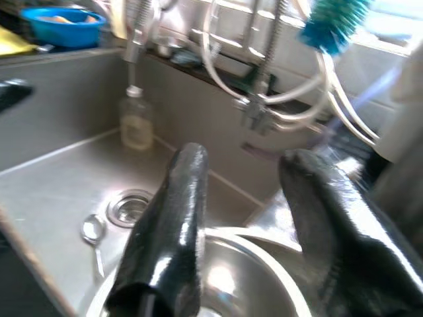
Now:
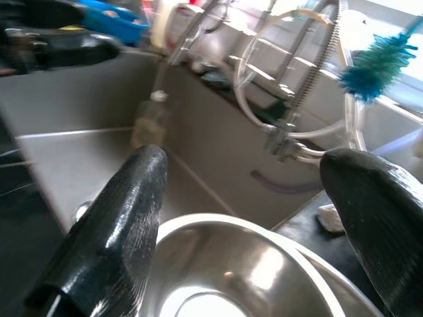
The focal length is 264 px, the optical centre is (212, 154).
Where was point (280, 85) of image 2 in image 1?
[250, 49]
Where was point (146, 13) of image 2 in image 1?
[101, 5]
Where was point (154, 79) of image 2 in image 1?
[128, 73]
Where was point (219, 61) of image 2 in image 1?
[184, 39]
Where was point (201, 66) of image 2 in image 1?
[168, 48]
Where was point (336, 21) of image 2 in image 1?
out of view
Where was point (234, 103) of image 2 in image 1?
[208, 80]
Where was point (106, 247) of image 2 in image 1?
on the gripper
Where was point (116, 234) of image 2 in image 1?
on the gripper
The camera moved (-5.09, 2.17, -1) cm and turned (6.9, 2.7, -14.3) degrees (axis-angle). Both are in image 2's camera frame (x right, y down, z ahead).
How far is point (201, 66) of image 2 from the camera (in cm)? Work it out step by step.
In image 1: (168, 48)
Lens distortion: small
Corrected for the turn = (168, 48) rotated by (-6.9, -2.7, 14.3) degrees = (180, 74)
Disparity in x = 180 - 201 = -21 px
Pixels from centre = 180 - 212 = -32 px
Depth = (focal length × move right - pixels from centre × move ahead) / disparity = (264 × (-5.09) - (-32) × (-1)) / (-21) = (-1343.76 - 32) / (-21) = -1375.76 / (-21) = 65.5 cm
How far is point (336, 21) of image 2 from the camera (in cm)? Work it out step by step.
In image 1: out of view, so can't triangulate
Depth ≈ 36.2 cm
